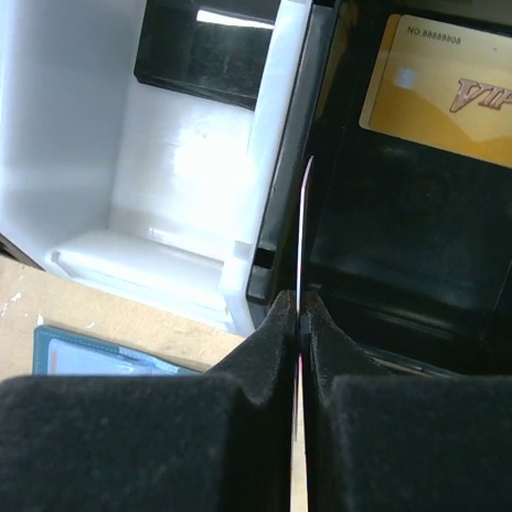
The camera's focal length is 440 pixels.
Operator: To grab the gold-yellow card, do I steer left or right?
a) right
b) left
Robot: a
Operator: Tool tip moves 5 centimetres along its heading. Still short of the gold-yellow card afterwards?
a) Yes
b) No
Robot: a
